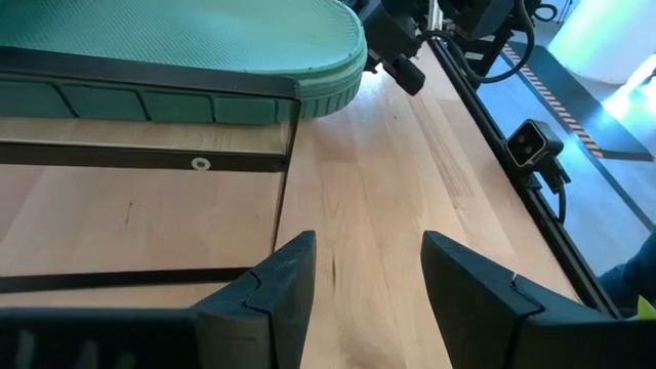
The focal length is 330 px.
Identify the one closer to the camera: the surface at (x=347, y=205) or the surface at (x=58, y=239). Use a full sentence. Looking at the surface at (x=347, y=205) and the surface at (x=58, y=239), what sits nearer the lens is the surface at (x=58, y=239).
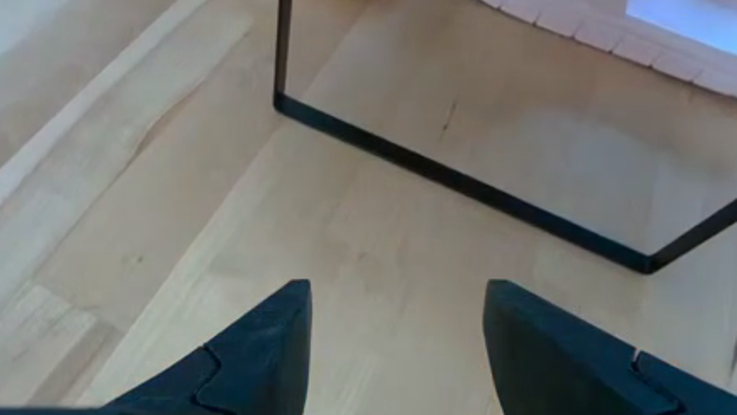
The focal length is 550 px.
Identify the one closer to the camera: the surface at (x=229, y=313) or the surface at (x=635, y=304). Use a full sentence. Looking at the surface at (x=229, y=313) and the surface at (x=635, y=304), what sits nearer the lens is the surface at (x=229, y=313).
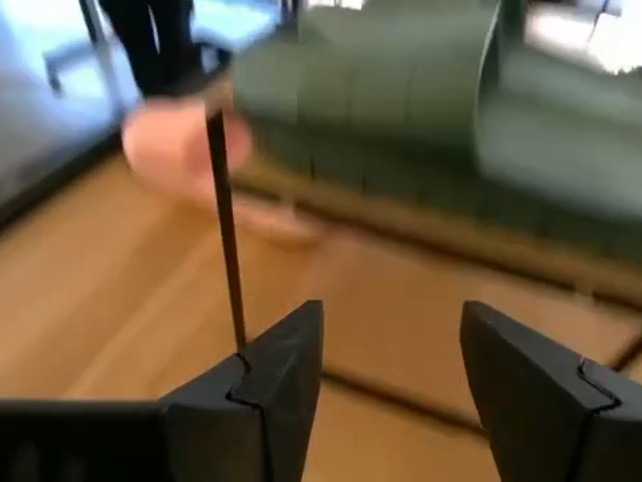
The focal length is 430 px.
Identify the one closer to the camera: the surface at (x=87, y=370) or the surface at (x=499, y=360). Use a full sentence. Looking at the surface at (x=87, y=370) and the surface at (x=499, y=360), what sits nearer the lens is the surface at (x=499, y=360).
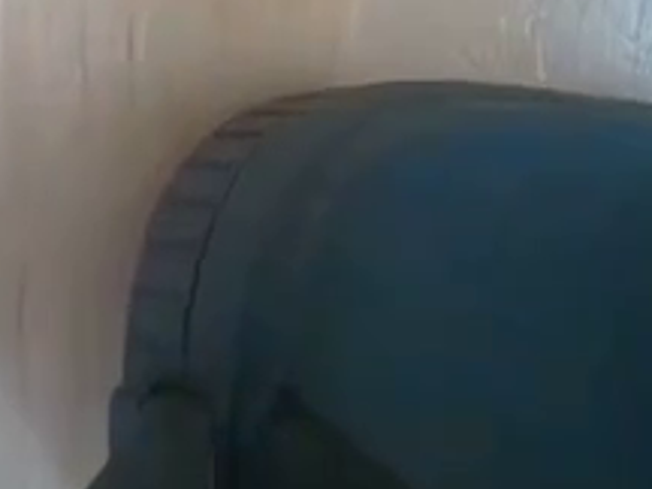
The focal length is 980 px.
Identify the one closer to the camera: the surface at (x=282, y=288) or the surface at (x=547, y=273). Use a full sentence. Looking at the surface at (x=282, y=288) and the surface at (x=547, y=273), what sits nearer the lens is the surface at (x=282, y=288).
